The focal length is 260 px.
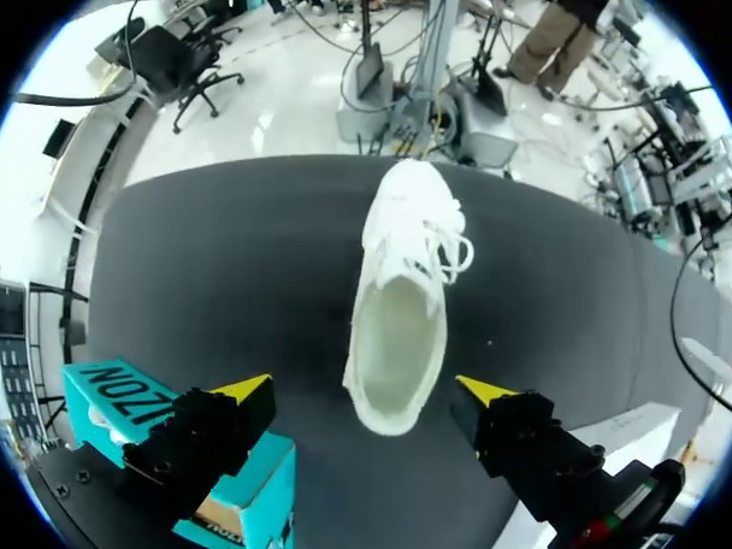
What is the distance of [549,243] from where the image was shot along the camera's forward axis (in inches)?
11.81

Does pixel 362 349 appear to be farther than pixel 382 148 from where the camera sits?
No

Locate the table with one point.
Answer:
(222, 265)

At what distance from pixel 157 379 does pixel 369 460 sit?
363 mm

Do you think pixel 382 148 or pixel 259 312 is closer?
pixel 259 312

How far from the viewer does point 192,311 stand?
30.8 cm

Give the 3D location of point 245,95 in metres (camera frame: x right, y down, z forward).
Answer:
(-0.877, -1.315, 1.362)

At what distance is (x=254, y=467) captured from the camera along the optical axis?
0.621 feet

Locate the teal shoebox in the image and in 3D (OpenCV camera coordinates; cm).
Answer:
[264, 479], at (-10.1, 20.2, 17.5)

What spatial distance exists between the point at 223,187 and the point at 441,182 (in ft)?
1.05

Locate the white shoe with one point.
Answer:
(401, 295)

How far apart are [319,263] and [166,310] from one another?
0.879 feet

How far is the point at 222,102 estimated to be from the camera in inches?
53.77

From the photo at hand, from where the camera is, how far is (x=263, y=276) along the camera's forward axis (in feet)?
1.02

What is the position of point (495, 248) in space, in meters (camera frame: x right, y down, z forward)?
(0.169, -0.035, 0.302)

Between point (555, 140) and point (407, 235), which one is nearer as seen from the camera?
point (407, 235)

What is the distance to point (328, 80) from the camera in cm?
135.1

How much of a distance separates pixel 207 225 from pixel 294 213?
5.74 inches

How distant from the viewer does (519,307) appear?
28.7cm

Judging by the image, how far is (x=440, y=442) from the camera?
26.3 cm
